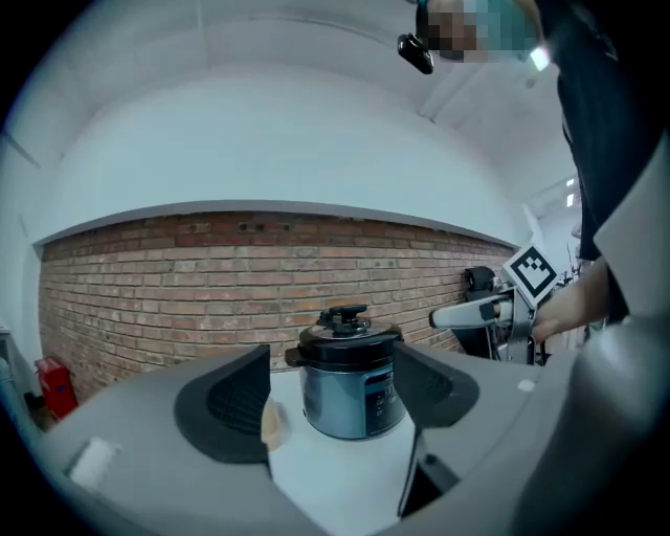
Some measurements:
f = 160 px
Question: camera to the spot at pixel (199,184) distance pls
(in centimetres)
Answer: Close to 47.1 centimetres.

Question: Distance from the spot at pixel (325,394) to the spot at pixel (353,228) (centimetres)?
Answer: Looks like 70.7 centimetres.

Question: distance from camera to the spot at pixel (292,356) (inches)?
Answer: It's 11.2 inches away.

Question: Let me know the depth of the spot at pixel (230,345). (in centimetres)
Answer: It's 52.7 centimetres away.

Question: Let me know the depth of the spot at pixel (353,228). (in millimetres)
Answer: It's roughly 792 millimetres from the lens.

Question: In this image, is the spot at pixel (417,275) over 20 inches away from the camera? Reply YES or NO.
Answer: YES

